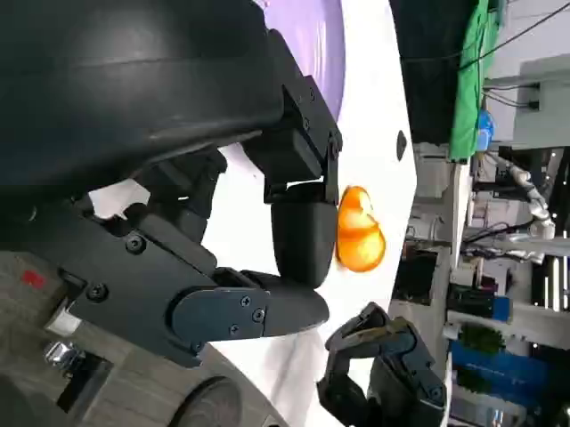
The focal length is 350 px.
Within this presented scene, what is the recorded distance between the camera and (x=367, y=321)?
0.923 ft

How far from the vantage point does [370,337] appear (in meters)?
0.243

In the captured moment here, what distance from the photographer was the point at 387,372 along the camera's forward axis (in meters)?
0.245

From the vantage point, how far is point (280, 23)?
0.865ft

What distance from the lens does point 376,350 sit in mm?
238

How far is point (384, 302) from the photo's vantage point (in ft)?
2.090

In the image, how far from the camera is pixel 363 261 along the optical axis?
1.336 feet

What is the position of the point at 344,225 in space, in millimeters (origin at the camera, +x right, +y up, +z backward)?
(61, -12, -398)

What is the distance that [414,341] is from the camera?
0.247m

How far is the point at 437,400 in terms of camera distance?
0.764 feet
